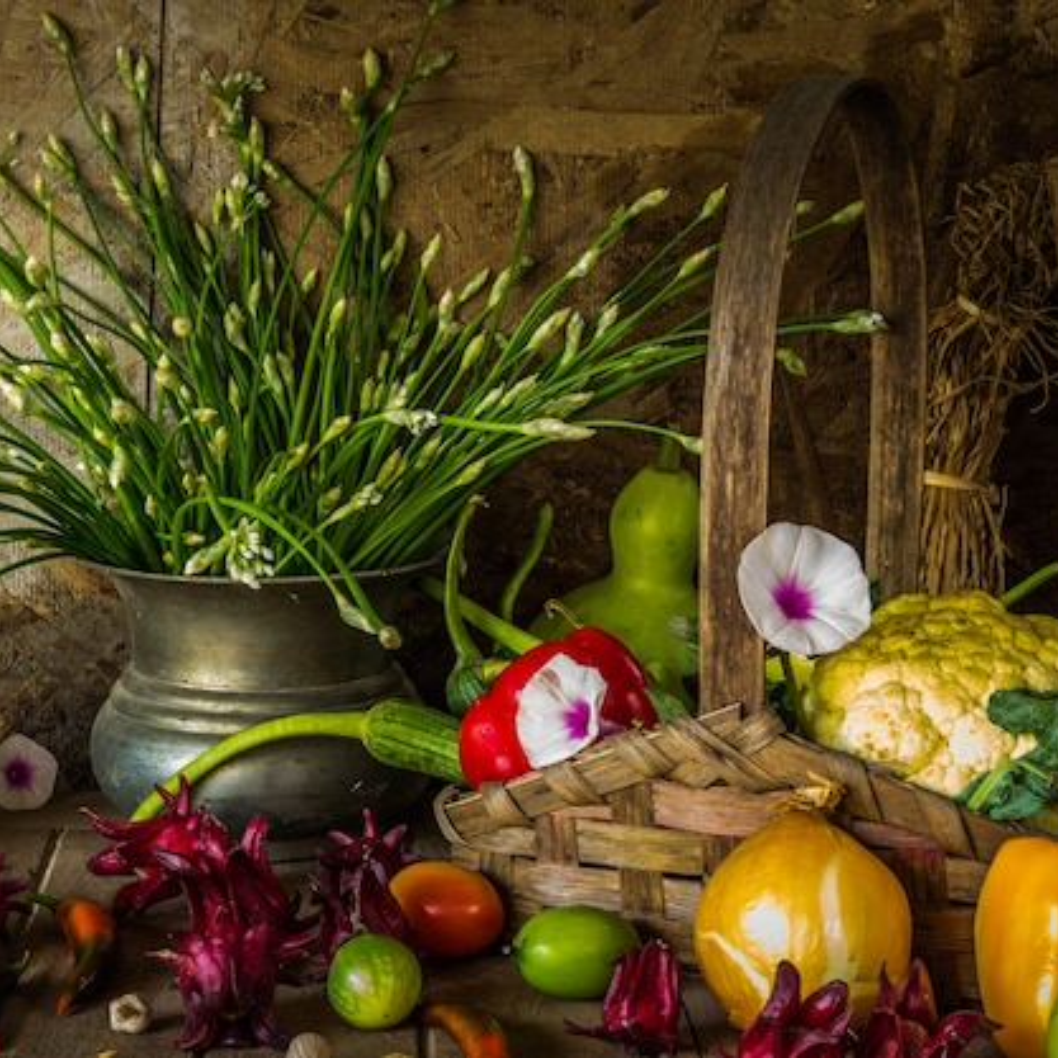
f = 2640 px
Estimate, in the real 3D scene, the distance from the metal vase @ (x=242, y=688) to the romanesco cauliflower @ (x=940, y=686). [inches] 13.4 inches or so.
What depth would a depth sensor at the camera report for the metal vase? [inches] 49.7 inches.
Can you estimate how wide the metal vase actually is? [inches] Looks like 6.0 inches.
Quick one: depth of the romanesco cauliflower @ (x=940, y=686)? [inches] Roughly 44.1 inches from the viewpoint.
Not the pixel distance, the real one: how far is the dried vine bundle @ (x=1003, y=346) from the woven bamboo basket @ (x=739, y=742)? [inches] That's roughly 14.2 inches.
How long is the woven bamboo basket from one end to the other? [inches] It measures roughly 14.9 inches.
